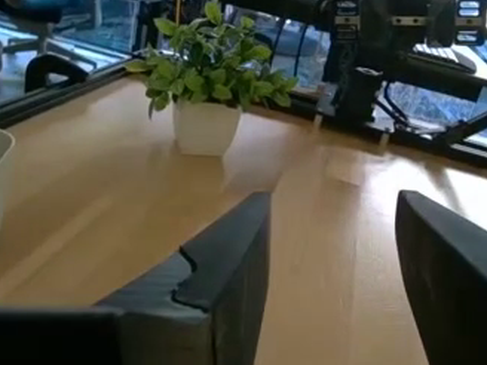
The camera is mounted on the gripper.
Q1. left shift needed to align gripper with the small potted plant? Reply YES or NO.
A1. YES

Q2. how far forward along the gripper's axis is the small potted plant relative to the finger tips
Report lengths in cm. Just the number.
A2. 40.0

